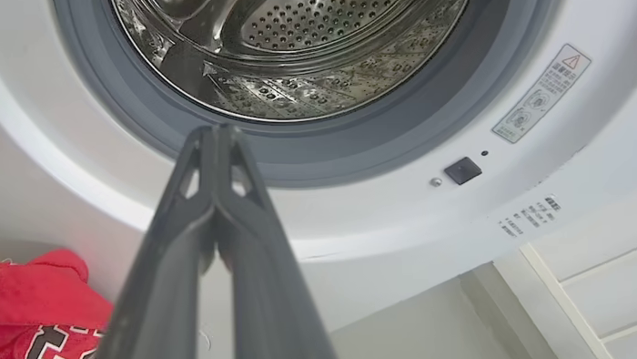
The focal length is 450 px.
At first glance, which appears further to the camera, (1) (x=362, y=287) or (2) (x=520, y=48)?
(1) (x=362, y=287)

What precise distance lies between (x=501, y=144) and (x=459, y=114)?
0.051 meters

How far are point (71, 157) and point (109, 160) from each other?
36mm

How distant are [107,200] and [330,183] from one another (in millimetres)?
208

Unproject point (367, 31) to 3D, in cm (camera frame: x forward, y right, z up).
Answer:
(74.2, 8.0, 24.2)

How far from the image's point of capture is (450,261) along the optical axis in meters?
0.464

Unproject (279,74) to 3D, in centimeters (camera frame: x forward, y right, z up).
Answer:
(74.0, -6.4, 17.4)

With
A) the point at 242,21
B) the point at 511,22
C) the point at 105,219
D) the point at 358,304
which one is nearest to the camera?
the point at 511,22

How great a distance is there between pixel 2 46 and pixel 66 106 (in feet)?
0.228

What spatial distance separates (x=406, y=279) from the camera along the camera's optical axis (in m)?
0.480

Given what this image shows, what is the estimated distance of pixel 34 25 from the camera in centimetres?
29.5

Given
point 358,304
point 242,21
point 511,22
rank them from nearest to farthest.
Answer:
point 511,22 < point 358,304 < point 242,21

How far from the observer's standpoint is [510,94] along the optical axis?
0.366 m

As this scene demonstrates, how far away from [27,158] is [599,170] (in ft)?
1.538

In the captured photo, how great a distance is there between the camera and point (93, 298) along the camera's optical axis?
415 millimetres

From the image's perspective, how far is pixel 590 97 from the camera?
365 millimetres

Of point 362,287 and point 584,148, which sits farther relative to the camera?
point 362,287

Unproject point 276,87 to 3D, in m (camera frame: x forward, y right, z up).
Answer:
(0.733, -0.069, 0.149)

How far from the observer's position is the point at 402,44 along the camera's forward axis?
2.334 feet

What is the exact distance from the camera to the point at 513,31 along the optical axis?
327 millimetres

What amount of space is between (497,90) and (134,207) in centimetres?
32.8

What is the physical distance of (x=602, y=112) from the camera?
0.364m
